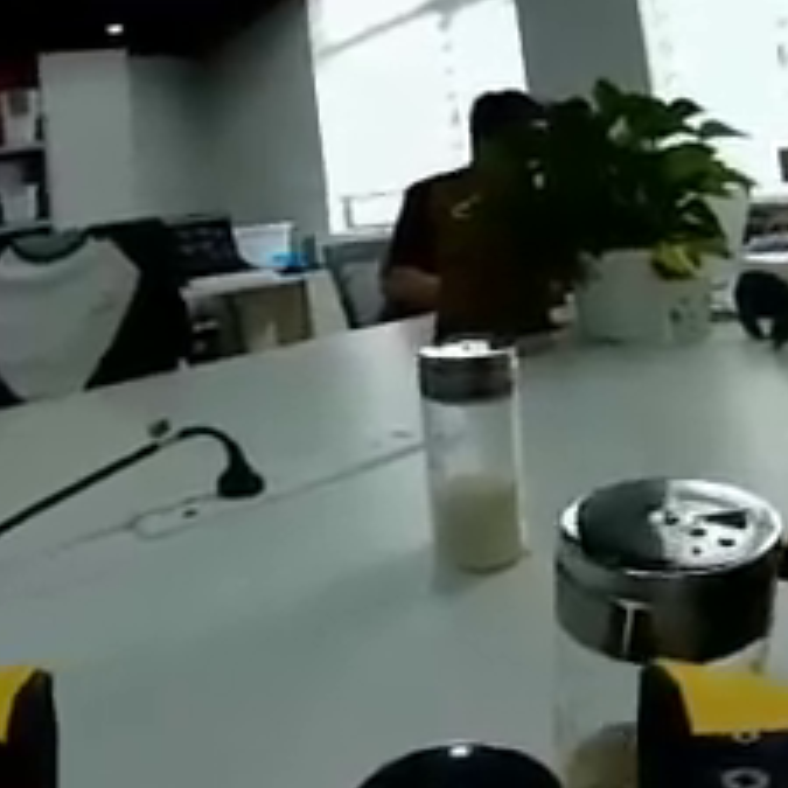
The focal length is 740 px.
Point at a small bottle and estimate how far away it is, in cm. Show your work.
Location: (474, 443)
Opposite edges: (466, 340), (477, 571)
Size in pixels = sqrt((477 - 466)^2 + (571 - 340)^2) = 231 px
Real size: about 12.9 cm
Distance from the camera = focal length * real size / size in pixels = 740 * 12.9 / 231 = 41.3 cm
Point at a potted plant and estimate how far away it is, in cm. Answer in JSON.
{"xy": [621, 201], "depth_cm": 93.8}
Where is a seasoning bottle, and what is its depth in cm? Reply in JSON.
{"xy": [667, 565], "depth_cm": 13.9}
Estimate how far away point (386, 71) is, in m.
3.840
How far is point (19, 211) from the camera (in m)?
4.639
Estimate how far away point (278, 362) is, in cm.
113.2
